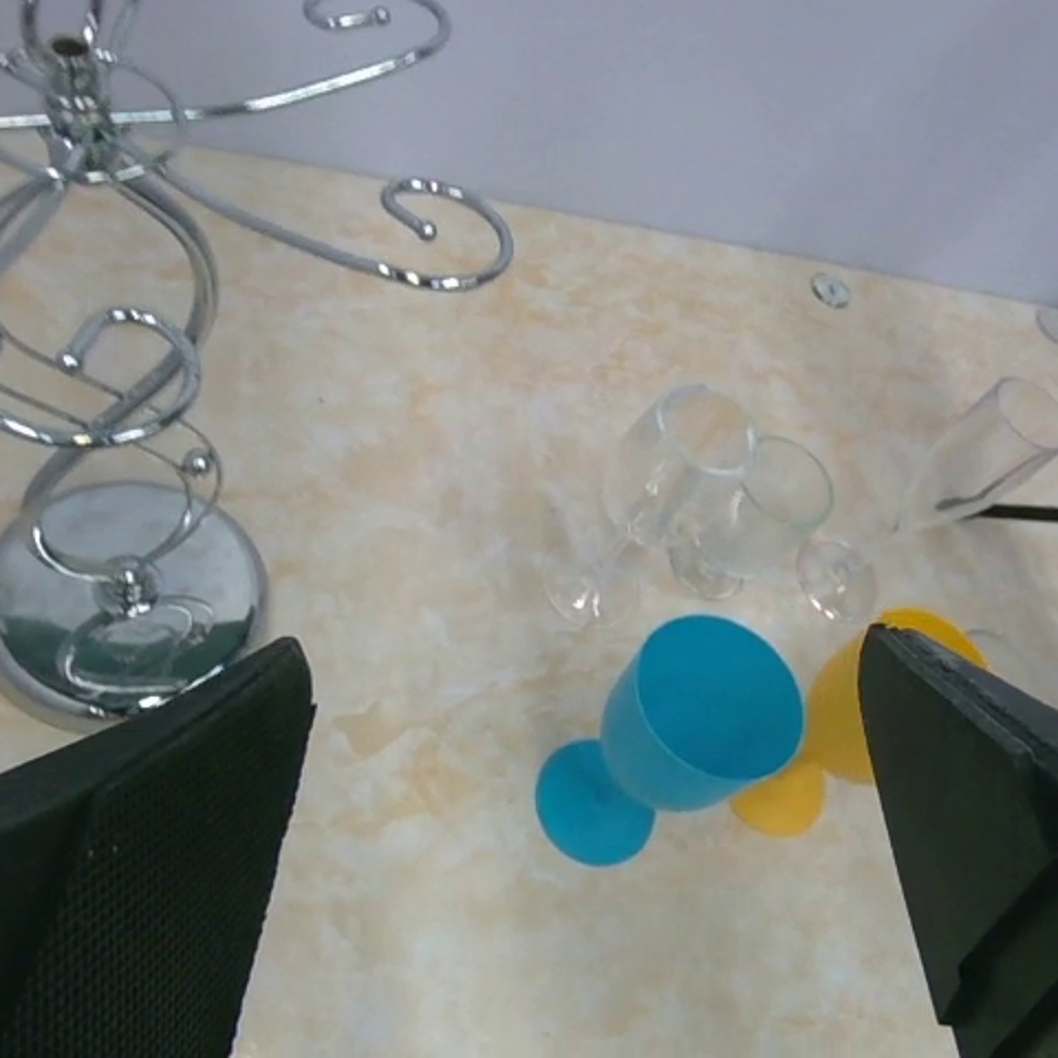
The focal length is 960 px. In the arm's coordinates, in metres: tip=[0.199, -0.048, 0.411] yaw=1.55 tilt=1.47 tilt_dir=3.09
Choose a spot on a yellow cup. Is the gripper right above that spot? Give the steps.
Yellow cup: at (832, 737)
Where the gripper would land: (325, 1004)
Error right in the image: about 0.225 m
Error up in the image: about 0.121 m
Image right, in the arm's axes = (cos(yaw), sin(yaw)) = (cos(1.55), sin(1.55)) = (0.021, 1.000)
Image up, in the arm's axes = (-sin(yaw), cos(yaw)) = (-1.000, 0.021)
Move = error right * image right + error up * image up = 0.225 * (0.021, 1.000) + 0.121 * (-1.000, 0.021) = (-0.116, 0.228) m
New position = tip + move = (0.199, -0.048) + (-0.116, 0.228) = (0.083, 0.180) m
Length of the move = sqrt((-0.116)^2 + 0.228^2) = 0.256 m
Lined up (within 0.02 m)? 0.256 >= 0.02, so no
